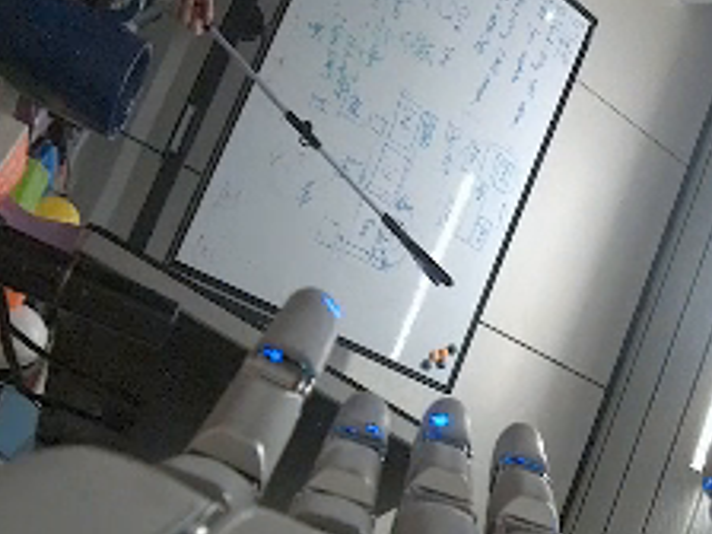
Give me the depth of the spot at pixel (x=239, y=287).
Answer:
Looks like 1.899 m.
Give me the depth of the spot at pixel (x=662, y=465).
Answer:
Looks like 1.864 m.
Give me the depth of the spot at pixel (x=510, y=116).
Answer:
Looks like 2.000 m.
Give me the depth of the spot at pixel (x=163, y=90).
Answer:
Looks like 1.919 m.
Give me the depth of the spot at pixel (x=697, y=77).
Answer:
Looks like 2.303 m.
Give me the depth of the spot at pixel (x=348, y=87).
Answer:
Looks like 1.937 m.
